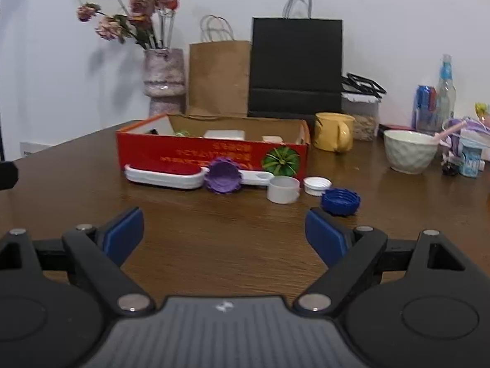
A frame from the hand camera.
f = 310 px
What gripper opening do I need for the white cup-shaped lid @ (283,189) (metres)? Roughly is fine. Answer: Roughly 0.04 m.
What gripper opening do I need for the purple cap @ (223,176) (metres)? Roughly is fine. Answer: Roughly 0.05 m.
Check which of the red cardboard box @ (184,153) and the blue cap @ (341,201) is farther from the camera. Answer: The red cardboard box.
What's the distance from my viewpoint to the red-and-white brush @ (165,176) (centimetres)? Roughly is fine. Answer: Roughly 46 cm.
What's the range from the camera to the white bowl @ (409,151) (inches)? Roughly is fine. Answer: Roughly 20 in.
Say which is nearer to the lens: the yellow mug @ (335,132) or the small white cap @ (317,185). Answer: The small white cap.
